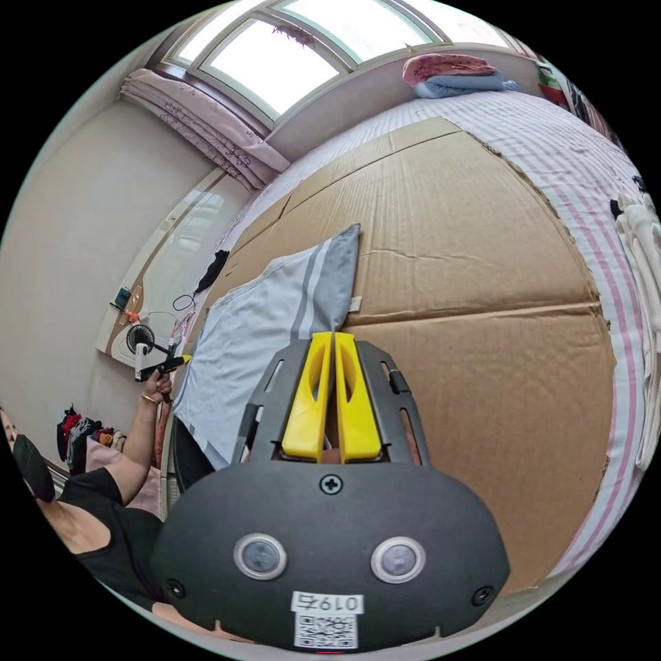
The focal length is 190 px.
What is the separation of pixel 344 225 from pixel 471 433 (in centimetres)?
35.5

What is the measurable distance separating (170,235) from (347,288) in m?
1.824

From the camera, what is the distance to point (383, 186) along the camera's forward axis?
298mm

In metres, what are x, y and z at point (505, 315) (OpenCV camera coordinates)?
(0.144, -0.018, 0.121)

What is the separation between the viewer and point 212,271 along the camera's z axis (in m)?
0.995

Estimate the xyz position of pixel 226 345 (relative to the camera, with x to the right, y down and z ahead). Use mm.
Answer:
(-240, 16, 408)

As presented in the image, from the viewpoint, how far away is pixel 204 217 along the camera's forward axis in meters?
1.351

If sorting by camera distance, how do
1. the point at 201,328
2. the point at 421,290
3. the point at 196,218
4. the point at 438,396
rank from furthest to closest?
1. the point at 196,218
2. the point at 201,328
3. the point at 421,290
4. the point at 438,396

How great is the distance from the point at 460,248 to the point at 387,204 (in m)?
0.166

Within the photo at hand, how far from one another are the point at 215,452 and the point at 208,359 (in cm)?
26.8

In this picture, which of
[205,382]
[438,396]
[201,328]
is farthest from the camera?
[201,328]

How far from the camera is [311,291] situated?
0.270 metres

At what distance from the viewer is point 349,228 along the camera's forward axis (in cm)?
27.7

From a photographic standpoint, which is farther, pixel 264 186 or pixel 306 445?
pixel 264 186

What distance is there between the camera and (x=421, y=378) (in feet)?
0.492

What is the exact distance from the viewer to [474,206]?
0.165 metres

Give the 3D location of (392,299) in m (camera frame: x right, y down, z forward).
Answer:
(0.066, -0.041, 0.197)

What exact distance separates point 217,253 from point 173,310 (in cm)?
59.5

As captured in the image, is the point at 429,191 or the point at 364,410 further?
the point at 429,191

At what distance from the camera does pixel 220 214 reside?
146.3cm

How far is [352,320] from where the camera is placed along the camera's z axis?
0.220m

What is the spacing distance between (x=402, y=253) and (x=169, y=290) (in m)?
1.666

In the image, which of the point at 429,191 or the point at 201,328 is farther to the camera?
the point at 201,328
